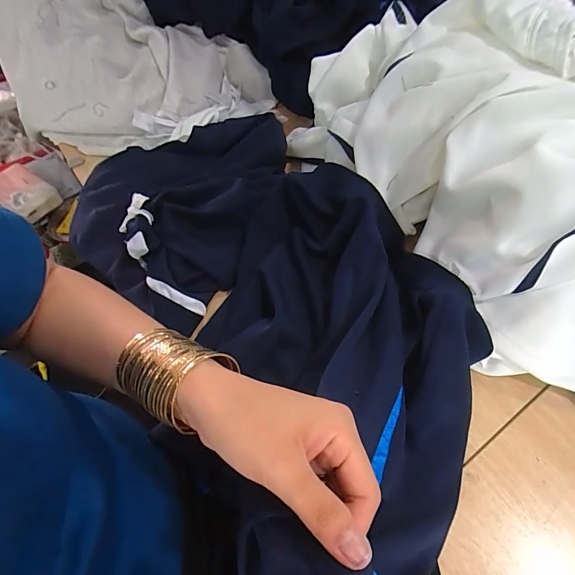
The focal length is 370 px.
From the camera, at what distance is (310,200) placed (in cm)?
48.1

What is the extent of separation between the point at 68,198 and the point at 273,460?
98.4 cm

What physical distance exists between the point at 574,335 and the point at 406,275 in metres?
0.187

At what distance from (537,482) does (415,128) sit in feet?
1.304

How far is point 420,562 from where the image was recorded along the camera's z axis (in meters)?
0.276

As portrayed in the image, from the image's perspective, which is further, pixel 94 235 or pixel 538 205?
pixel 94 235

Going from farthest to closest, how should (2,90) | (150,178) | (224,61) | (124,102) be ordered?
1. (2,90)
2. (224,61)
3. (124,102)
4. (150,178)

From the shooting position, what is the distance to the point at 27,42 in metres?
0.696

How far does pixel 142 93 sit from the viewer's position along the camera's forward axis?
64.2 centimetres

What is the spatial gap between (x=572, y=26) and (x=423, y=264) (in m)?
0.276

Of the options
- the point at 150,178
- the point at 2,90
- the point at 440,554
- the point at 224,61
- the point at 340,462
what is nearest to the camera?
the point at 340,462

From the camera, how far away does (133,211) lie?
494mm

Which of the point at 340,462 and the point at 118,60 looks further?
the point at 118,60

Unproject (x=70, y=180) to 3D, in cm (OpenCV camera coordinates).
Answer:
(-52.3, -25.8, 97.4)

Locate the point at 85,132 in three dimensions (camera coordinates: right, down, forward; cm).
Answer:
(-33.9, -26.2, 68.2)

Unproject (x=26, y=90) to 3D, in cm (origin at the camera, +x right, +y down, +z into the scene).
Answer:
(-46.3, -35.1, 73.4)

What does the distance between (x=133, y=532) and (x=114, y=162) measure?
1.550 feet

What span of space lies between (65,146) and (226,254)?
403 mm

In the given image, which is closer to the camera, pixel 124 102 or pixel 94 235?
pixel 94 235

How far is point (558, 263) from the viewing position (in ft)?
1.122

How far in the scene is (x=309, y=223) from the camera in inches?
18.89

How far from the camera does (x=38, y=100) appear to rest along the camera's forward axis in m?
0.710

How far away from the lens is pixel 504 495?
31.7 cm
